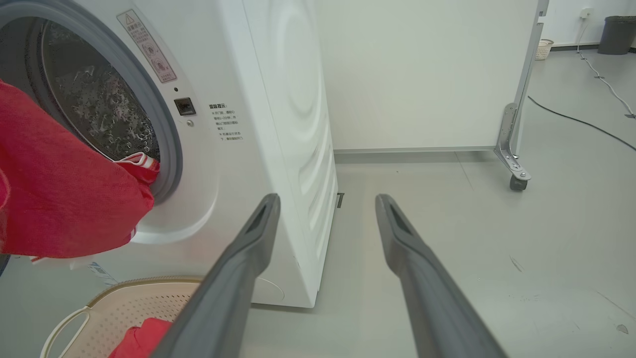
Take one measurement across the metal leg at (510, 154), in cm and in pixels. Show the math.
Actual size ~ 25.3 cm
Edge pixels: (503, 114), (517, 190)
Size in pixels = sqrt((517 - 503)**2 + (190 - 114)**2) = 77 px
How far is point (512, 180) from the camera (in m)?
0.753
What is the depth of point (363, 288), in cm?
57.8
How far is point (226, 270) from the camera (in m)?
0.072
